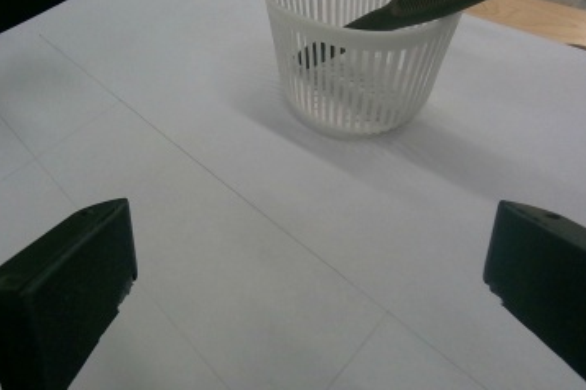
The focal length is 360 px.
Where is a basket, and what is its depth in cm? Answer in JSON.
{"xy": [357, 74], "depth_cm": 22.9}
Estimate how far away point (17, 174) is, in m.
0.307
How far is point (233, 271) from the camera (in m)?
0.234
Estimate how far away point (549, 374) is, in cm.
18.2
